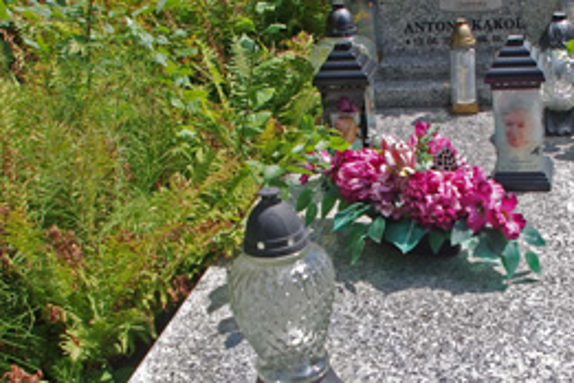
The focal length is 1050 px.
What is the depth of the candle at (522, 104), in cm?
248.5
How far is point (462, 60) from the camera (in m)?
2.890
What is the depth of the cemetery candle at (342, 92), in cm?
259.3
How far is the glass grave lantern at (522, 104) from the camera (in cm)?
248.5
